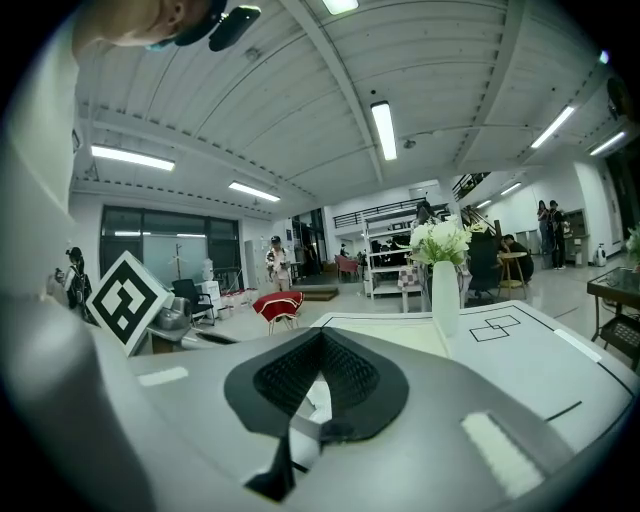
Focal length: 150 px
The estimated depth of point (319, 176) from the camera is 119.4 in.
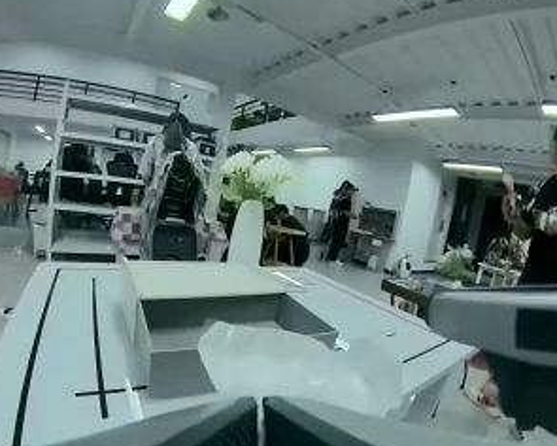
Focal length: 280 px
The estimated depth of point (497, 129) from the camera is 136.1 in.
